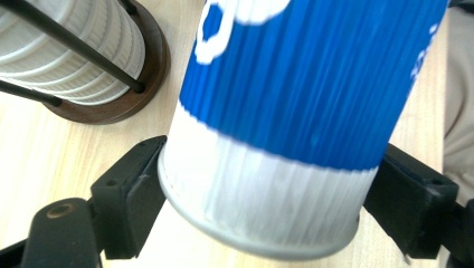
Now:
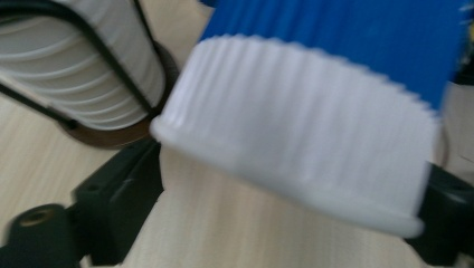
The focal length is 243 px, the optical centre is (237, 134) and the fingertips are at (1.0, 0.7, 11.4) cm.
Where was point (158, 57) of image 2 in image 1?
[137, 21]
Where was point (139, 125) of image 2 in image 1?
[124, 98]
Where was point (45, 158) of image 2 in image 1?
[37, 136]
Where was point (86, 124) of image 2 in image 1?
[69, 101]
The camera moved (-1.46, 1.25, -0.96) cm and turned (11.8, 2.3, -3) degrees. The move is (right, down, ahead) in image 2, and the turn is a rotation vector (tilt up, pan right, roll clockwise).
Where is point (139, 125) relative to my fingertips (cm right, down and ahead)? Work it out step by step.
In image 1: (124, 98)
Lens distortion: small
With the camera's turn undone = (124, 98) rotated by (-11.8, -2.3, 3) degrees = (114, 142)
Parallax in x = 114 - 139 = -25 px
Pixels from centre = 114 - 237 = -123 px
Depth = (focal length × move right - pixels from centre × move ahead) / parallax = (243 × (-1.46) - (-123) × (-0.96)) / (-25) = (-354.78 - 118.08) / (-25) = -472.86 / (-25) = 18.9 cm
Right of the camera = (x - centre x) × depth / focal length = (139 - 237) × 18.9 / 243 = -7.6 cm
Down from the camera = (y - centre y) × depth / focal length = (125 - 134) × 18.9 / 243 = -0.7 cm
From the fingertips = (right, down, depth) - fingertips = (-7.6, -0.7, 18.9) - (1.0, 0.7, 11.4) = (-8.6, -1.4, 7.5) cm
Would closing now pinch that exact spot? no
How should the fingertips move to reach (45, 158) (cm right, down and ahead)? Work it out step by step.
In image 1: (37, 136)
Lens distortion: small
With the camera's turn undone = (37, 136) rotated by (-11.8, -2.3, 3) degrees = (15, 176)
Parallax in x = 15 - 45 = -30 px
Pixels from centre = 15 - 237 = -222 px
Depth = (focal length × move right - pixels from centre × move ahead) / parallax = (243 × (-1.46) - (-222) × (-0.96)) / (-30) = (-354.78 - 213.12) / (-30) = -567.9 / (-30) = 18.9 cm
Right of the camera ≈ -15.1 cm
Down from the camera ≈ 1.9 cm
From the fingertips = (right, down, depth) - fingertips = (-15.1, 1.9, 18.9) - (1.0, 0.7, 11.4) = (-16.1, 1.2, 7.5) cm
Would closing now pinch that exact spot? no
